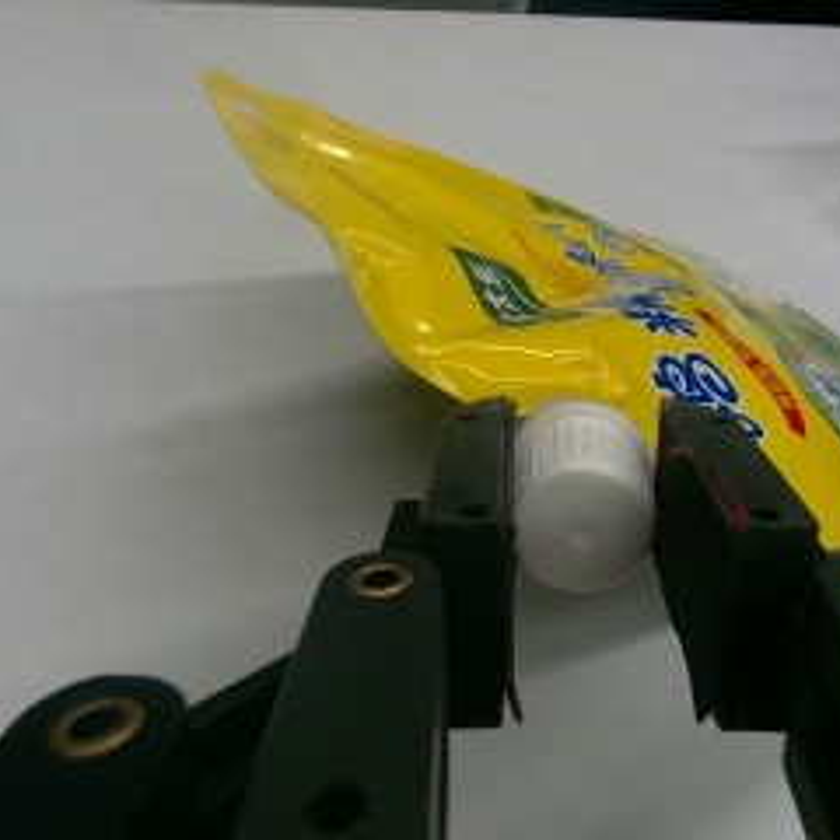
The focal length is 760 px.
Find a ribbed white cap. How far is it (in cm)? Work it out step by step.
Position in the image: (586, 498)
Endpoints: (584, 400), (584, 589)
Span in pixels = 589 - 400 = 189 px
Real span ≈ 2.4 cm
Distance = focal length * real span / span in pixels = 760 * 2.4 / 189 = 9.7 cm
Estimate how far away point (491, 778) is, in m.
0.147
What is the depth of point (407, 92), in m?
0.369
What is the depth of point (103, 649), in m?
0.150
